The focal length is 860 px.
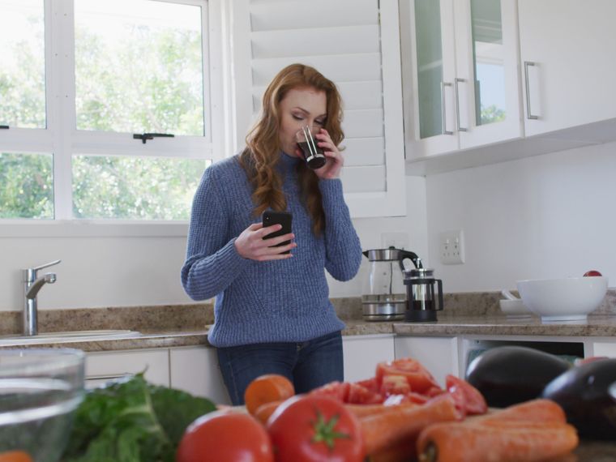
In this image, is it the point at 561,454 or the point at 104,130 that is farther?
the point at 104,130

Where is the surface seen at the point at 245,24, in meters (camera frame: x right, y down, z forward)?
(-0.22, -0.72, 3.00)

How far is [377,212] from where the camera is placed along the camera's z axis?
3008 mm

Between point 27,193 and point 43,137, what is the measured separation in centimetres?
21

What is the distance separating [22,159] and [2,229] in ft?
0.92

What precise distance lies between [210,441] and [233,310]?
179cm

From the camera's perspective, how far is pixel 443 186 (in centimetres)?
346

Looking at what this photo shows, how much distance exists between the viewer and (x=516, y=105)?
265 cm

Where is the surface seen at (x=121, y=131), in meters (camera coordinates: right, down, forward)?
(-0.70, -0.37, 3.22)

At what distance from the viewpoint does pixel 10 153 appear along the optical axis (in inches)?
120

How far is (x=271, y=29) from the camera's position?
3045 millimetres

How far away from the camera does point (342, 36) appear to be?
305 cm

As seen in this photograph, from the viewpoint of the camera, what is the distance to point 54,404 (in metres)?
0.59

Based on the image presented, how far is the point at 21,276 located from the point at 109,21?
1039 mm

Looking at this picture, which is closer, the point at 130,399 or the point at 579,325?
the point at 130,399

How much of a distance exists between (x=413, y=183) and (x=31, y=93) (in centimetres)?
153

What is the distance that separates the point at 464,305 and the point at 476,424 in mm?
2703

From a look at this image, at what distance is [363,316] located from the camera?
10.3 feet

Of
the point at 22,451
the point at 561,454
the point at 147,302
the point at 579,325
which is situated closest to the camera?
the point at 22,451

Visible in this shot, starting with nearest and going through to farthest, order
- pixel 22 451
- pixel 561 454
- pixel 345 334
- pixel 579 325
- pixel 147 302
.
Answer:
pixel 22 451 → pixel 561 454 → pixel 579 325 → pixel 345 334 → pixel 147 302

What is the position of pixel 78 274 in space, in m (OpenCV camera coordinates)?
(-0.81, 0.15, 3.04)

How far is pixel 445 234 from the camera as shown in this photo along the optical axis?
346cm

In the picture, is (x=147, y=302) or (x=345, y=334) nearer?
(x=345, y=334)
